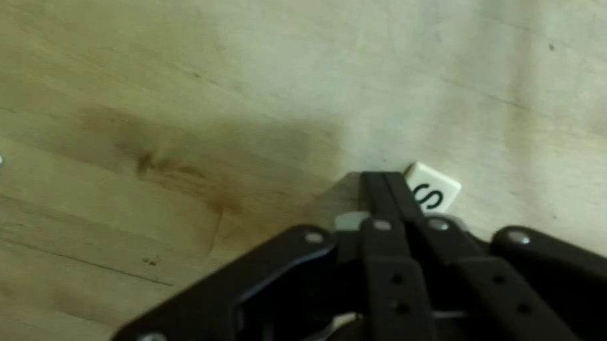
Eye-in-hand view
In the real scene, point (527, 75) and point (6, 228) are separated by 7.7 inches, point to point.
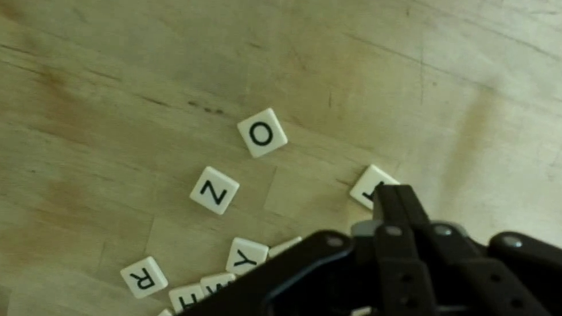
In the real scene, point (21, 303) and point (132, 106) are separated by 5.2 inches, point to point.
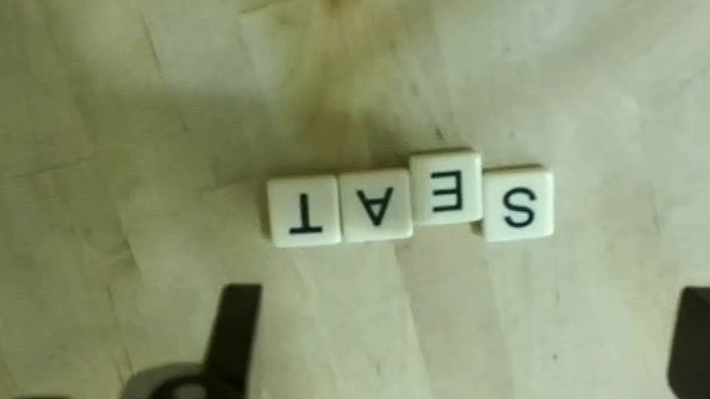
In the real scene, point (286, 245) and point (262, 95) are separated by 1.6 inches, point to point.
